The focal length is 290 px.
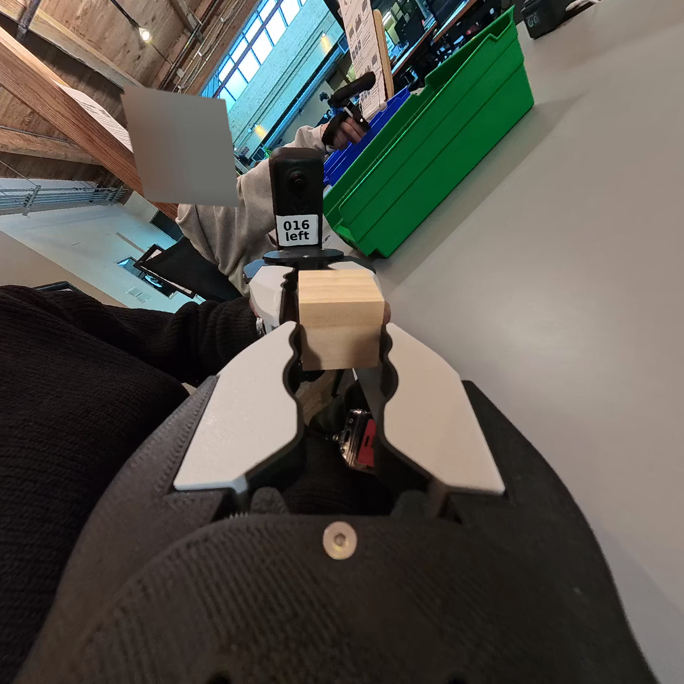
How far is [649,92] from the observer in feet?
0.77

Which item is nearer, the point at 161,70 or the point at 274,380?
the point at 274,380

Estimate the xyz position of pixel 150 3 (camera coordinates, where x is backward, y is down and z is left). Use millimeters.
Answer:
(-3666, -4330, 2442)

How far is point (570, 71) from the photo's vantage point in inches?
13.92

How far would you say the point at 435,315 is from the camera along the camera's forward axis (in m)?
0.27

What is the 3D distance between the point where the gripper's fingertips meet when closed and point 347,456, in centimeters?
20.8

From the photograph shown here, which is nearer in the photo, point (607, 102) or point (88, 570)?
point (88, 570)

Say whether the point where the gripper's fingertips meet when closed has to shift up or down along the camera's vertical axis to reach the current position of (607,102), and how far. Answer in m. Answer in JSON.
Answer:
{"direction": "up", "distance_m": 0.217}

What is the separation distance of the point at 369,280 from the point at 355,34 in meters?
1.40

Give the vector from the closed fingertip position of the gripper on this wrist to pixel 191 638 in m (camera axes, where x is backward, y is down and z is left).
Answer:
(0.106, 0.048, 0.021)

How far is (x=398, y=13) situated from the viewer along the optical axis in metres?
3.98

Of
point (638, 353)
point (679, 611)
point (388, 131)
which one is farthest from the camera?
point (388, 131)

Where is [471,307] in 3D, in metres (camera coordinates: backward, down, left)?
(-0.239, -0.029, -0.108)

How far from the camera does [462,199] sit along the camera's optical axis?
1.189 feet

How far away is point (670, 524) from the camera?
10.2cm

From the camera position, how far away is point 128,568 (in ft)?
0.16

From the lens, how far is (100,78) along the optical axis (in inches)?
145.57

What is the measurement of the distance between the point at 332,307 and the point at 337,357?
2.8 centimetres

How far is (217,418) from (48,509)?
0.601 ft

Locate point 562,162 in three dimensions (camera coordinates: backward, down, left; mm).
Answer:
(-264, -165, -203)

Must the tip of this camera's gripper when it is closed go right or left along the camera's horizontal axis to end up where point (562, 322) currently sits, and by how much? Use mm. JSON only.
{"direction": "right", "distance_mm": 135}

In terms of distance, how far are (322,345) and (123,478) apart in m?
0.09

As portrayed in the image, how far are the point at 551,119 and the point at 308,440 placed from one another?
0.45 m

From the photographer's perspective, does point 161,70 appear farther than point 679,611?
Yes

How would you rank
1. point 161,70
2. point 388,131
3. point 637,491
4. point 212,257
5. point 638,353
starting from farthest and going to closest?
point 161,70 > point 212,257 > point 388,131 > point 638,353 > point 637,491

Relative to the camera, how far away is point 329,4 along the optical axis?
1.41 metres

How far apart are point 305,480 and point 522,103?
0.51 m
